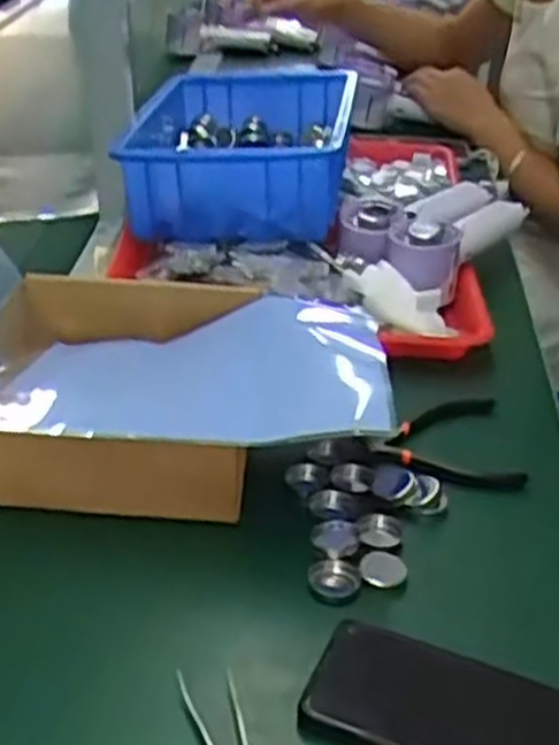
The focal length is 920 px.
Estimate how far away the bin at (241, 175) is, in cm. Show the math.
Edge pixels: (111, 152), (347, 152)
Actual size ≈ 23.6 cm
Size in pixels = 347 - 111 = 236 px
Distance = focal length × actual size / size in pixels = 920 × 23.6 / 236 = 92.0 cm
